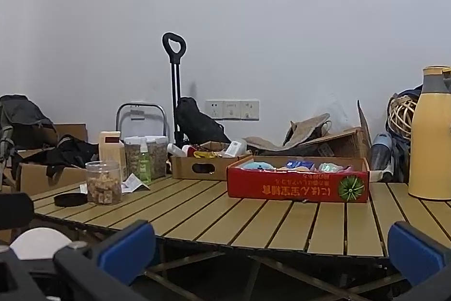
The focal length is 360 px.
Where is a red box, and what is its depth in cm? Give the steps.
Pixel: (246, 184)
Edge pixels: (227, 177), (368, 180)
Size in the image = √((368 - 227)² + (180 - 177)²) = 141 px
True size ≈ 31.7 cm
Distance = focal length × true size / size in the image = 360 × 31.7 / 141 = 80.9 cm
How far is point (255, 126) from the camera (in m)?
1.643
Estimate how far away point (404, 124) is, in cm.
135.6
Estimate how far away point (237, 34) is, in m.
1.624
